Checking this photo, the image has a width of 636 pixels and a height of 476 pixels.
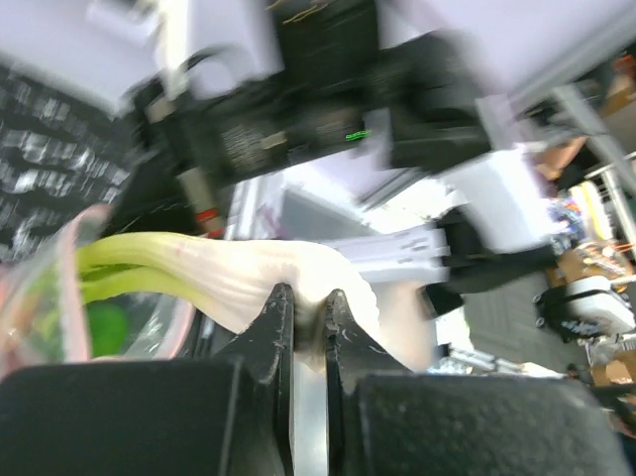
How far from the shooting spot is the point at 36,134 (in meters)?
0.550

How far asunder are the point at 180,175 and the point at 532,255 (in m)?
0.339

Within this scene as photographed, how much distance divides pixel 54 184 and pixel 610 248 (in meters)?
3.381

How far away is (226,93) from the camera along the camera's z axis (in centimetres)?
25.1

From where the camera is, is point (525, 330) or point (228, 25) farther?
point (525, 330)

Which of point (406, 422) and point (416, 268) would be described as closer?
point (406, 422)

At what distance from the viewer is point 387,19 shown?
0.196 metres

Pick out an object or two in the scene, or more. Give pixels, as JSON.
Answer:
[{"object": "leek", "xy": [246, 281]}]

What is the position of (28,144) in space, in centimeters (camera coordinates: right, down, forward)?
(-40.0, -12.9, 53.9)

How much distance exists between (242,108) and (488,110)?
0.508 ft

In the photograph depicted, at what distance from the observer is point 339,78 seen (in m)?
0.220

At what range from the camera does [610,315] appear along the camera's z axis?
254.1 centimetres

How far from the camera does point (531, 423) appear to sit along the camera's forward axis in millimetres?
36

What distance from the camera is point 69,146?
0.569 metres

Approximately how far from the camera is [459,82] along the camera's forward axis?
24.2cm

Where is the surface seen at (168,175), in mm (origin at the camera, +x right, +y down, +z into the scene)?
(-96, -40, 250)

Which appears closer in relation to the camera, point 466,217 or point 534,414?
point 534,414

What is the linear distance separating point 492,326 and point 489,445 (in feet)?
8.216
